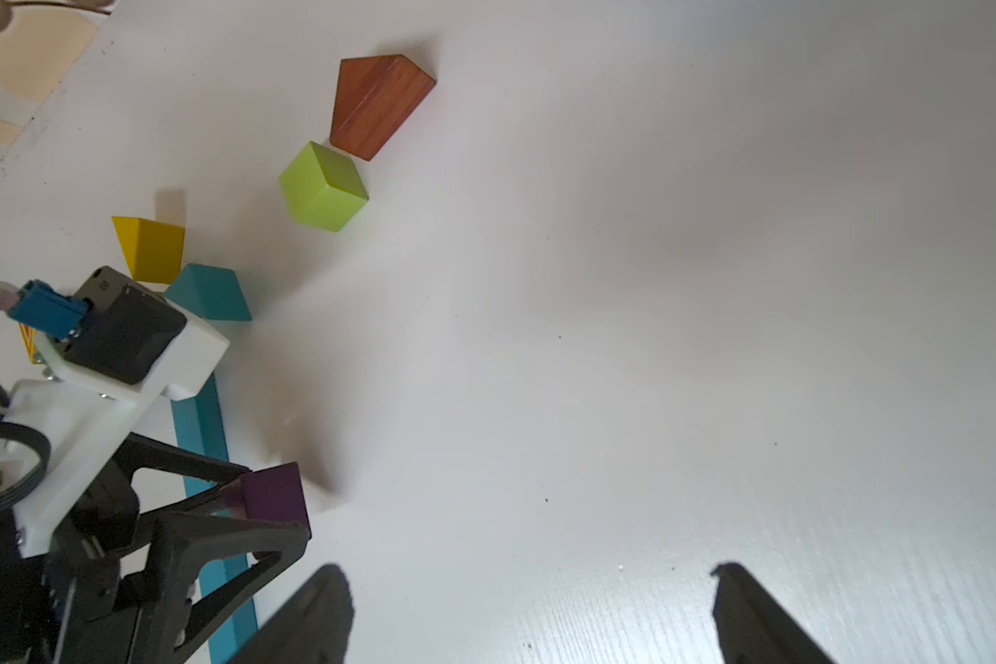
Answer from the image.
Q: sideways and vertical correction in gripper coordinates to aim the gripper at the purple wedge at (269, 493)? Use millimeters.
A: You'd move 135 millimeters to the left and 99 millimeters down.
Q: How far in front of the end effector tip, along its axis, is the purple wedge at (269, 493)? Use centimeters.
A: It's 12 centimeters.
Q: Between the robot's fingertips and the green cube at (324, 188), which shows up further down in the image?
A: The robot's fingertips are further down in the image.
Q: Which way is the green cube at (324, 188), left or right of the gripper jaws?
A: Easy: left.
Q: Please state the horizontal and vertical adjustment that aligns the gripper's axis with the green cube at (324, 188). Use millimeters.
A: To line the gripper up with the green cube at (324, 188) in its own frame, it should move 108 millimeters to the left and 34 millimeters up.
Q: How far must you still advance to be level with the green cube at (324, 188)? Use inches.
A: 8 inches more.
